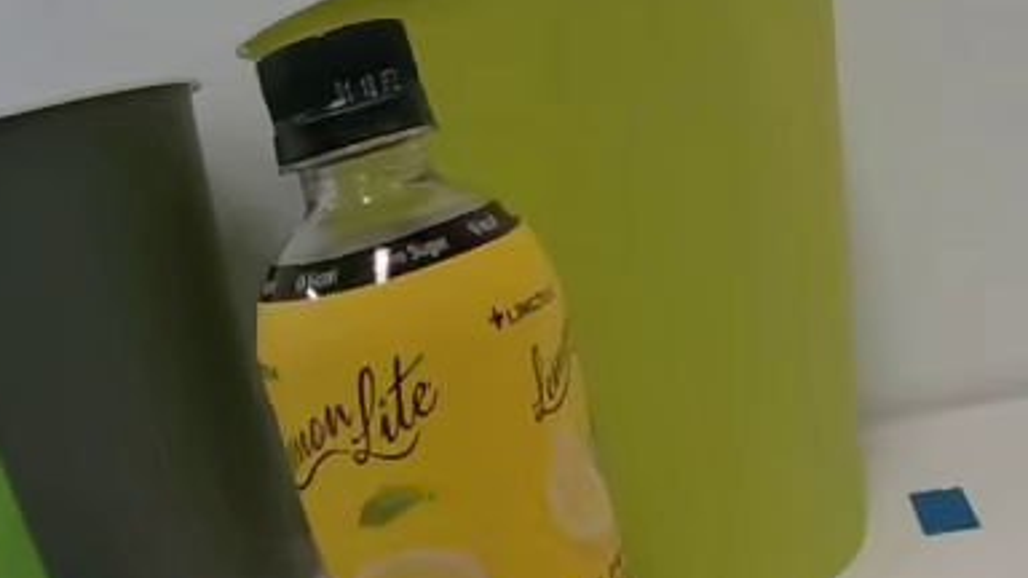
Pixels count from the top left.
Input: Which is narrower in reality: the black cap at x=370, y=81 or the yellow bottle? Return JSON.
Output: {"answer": "black cap"}
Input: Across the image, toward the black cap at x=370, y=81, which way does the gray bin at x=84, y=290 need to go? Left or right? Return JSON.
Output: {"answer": "right"}
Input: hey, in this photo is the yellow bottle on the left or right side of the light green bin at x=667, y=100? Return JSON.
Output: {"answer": "left"}
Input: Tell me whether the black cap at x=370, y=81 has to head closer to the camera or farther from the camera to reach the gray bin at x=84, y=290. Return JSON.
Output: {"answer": "farther"}
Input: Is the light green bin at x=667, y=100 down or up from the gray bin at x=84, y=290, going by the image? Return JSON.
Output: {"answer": "up"}
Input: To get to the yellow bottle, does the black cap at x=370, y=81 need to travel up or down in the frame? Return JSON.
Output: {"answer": "down"}
